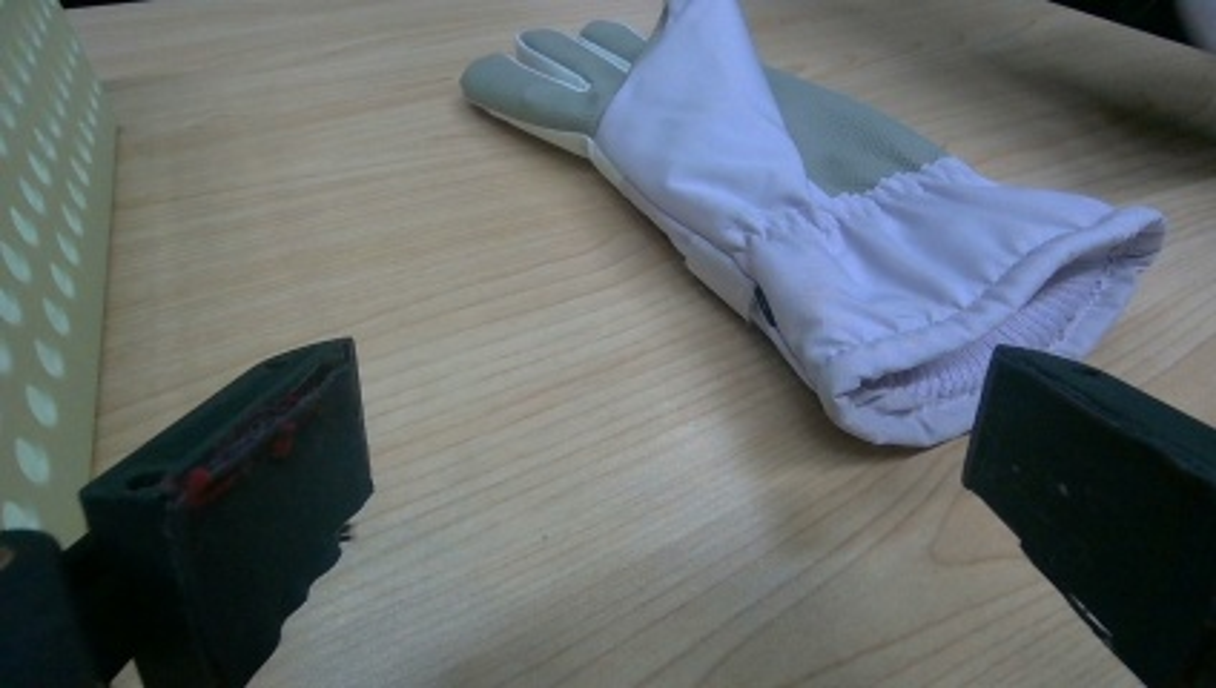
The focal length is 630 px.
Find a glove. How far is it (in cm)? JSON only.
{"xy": [896, 265], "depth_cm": 16.0}
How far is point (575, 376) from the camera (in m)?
0.17
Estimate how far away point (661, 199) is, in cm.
18.2
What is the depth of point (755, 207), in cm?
16.7
